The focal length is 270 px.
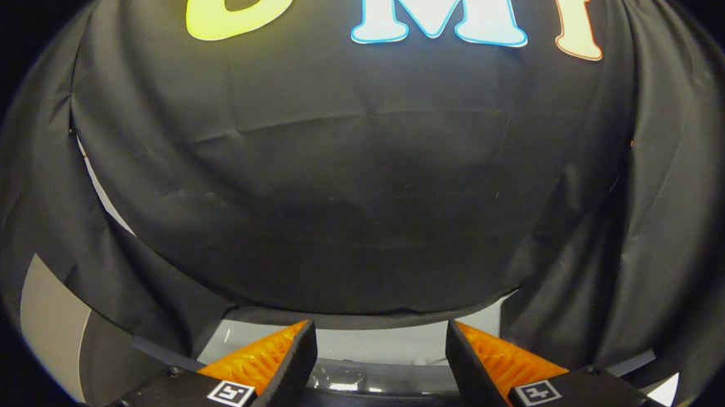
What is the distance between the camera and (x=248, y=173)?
64.4 centimetres

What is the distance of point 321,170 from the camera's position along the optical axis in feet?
2.082

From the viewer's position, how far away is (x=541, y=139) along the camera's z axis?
0.550m

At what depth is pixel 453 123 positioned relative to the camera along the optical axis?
0.547 m

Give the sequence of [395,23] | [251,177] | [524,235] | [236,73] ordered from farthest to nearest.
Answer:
[524,235], [251,177], [236,73], [395,23]

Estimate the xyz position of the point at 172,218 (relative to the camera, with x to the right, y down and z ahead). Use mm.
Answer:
(-608, 40, 707)

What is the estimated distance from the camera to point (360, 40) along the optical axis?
1.503 feet

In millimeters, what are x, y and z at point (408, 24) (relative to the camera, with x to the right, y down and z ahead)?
(81, -420, 425)

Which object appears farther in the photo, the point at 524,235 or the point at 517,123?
the point at 524,235

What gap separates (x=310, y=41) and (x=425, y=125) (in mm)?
330

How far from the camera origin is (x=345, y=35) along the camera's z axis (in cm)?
45.3

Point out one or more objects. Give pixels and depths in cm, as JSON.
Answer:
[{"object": "black cloth wall", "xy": [363, 186], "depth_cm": 65.4}]

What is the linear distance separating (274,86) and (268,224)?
424 millimetres

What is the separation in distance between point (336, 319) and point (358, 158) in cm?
72.3

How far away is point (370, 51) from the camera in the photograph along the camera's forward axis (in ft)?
1.548

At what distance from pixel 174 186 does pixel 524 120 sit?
0.947 m

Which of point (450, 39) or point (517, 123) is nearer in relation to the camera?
point (450, 39)

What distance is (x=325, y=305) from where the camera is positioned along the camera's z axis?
937 millimetres
